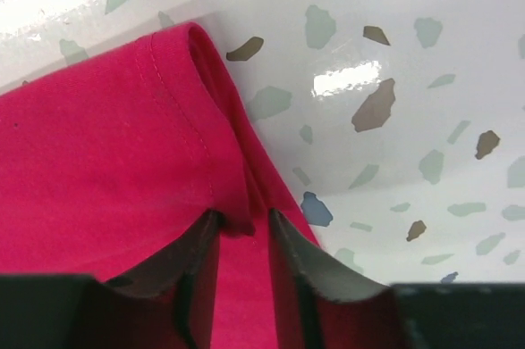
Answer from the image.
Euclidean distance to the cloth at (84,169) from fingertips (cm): 7.0
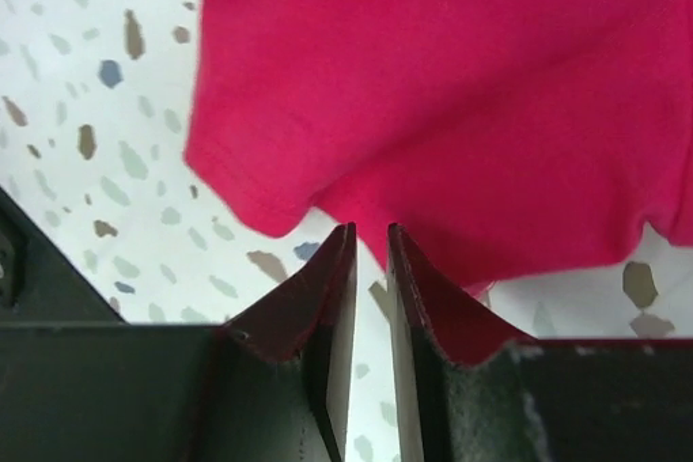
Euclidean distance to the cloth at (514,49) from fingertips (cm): 6.3
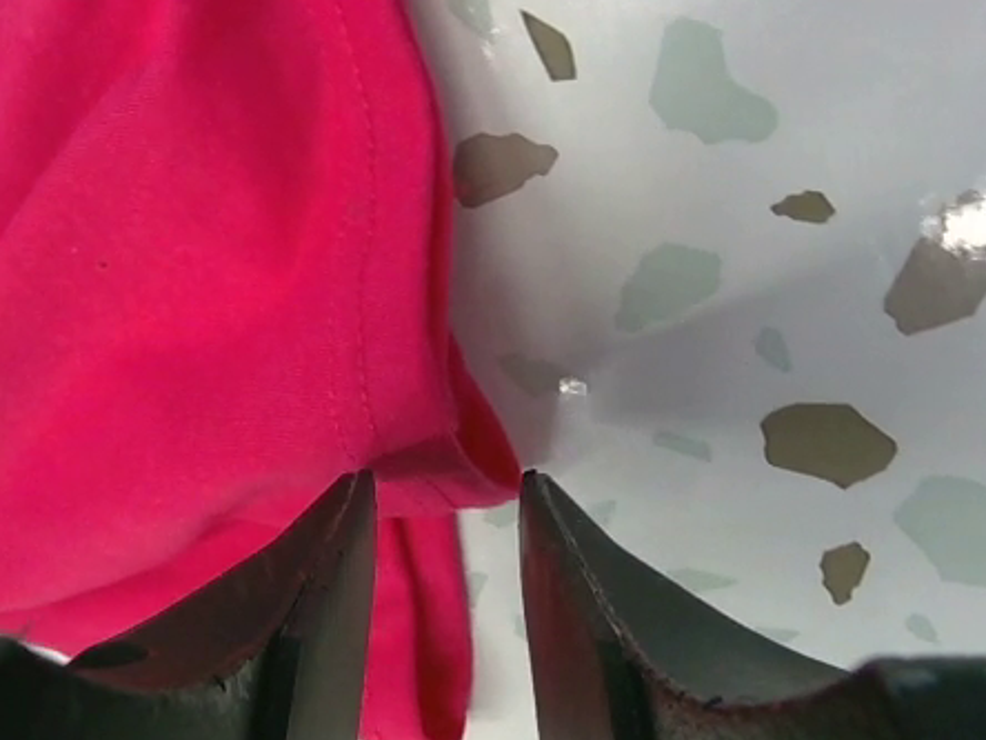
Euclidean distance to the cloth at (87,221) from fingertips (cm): 8.8
